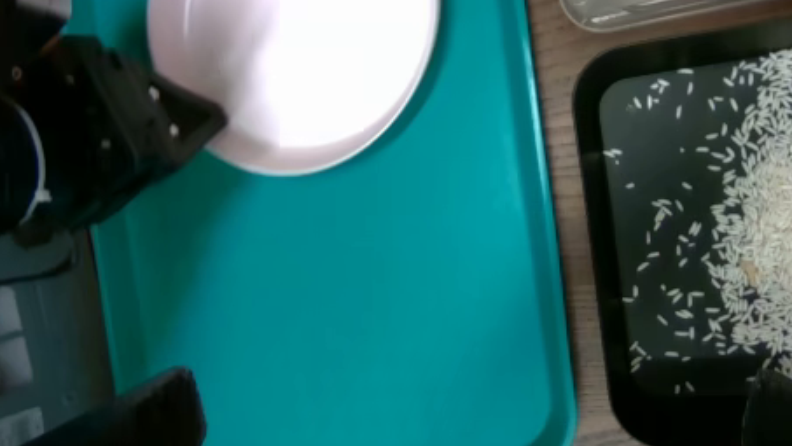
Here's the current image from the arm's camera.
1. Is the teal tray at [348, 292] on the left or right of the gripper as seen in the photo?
left
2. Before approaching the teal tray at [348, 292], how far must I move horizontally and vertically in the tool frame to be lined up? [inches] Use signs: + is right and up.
[-2.9, -4.9]
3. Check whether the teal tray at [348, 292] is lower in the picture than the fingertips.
no
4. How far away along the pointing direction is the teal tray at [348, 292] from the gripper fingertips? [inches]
8.4
